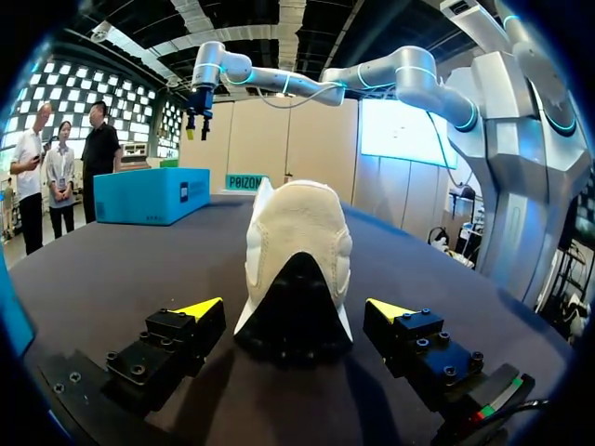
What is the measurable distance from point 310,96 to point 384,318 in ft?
2.618

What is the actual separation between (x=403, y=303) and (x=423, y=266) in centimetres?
14.3

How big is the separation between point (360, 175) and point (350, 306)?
221.9 cm

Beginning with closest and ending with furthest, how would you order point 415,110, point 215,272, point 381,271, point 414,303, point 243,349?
point 243,349, point 414,303, point 215,272, point 381,271, point 415,110

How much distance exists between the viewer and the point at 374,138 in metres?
1.763

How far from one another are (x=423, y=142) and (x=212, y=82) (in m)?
1.863

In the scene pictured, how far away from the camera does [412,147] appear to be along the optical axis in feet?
5.135

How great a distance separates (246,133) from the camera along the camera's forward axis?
223.3 centimetres

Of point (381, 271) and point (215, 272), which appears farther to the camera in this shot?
point (381, 271)

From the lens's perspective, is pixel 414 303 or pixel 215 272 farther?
pixel 215 272

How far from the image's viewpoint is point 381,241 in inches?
16.61

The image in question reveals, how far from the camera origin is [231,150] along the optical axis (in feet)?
7.602

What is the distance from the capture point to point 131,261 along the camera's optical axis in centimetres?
21.9

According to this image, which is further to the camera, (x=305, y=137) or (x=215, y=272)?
(x=305, y=137)

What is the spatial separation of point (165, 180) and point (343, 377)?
480 millimetres

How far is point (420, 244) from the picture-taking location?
16.06 inches

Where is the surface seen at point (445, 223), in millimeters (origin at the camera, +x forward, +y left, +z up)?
(2288, -2211, 60)

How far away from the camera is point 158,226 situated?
15.57 inches

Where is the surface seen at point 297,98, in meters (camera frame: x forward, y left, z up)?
(2.027, -0.025, 1.566)

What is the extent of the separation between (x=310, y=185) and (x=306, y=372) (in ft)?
0.409

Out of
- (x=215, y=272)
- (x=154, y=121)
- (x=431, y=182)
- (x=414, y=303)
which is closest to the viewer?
(x=414, y=303)

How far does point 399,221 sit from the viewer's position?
7.792 feet

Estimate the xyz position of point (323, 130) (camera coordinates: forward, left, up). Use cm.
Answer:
(208.3, -32.7, 113.2)
